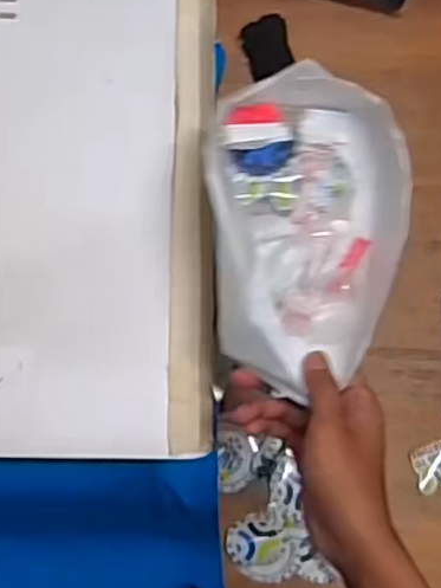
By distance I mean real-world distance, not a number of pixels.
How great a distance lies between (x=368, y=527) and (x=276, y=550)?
0.826 feet

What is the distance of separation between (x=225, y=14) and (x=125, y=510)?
53.4 centimetres

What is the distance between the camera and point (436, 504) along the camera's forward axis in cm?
73.8

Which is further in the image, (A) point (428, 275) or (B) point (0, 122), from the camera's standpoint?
(A) point (428, 275)

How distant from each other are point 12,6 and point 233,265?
0.299m

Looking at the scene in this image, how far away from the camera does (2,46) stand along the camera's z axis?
581 millimetres

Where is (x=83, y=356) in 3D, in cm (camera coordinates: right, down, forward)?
(-10.8, 4.9, 55.8)

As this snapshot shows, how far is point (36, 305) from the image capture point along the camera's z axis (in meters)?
0.556

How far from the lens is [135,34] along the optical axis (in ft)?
1.931

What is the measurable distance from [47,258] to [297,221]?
0.195m

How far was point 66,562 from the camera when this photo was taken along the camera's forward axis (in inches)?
27.06

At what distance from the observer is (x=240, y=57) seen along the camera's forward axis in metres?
0.795

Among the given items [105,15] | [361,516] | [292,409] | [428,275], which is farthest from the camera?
[428,275]

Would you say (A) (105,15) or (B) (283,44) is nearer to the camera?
(A) (105,15)

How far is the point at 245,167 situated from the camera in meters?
0.521

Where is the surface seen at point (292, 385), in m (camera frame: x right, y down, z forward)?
(0.048, 0.063, 0.507)

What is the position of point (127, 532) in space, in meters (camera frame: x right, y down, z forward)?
(-0.092, 0.233, 0.698)

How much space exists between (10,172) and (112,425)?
0.720 ft

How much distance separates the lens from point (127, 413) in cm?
55.8

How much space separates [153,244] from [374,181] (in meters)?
0.173

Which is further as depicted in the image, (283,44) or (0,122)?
(283,44)

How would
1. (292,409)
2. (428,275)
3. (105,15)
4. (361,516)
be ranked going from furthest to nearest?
(428,275)
(105,15)
(292,409)
(361,516)

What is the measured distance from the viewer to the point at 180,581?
27.50 inches
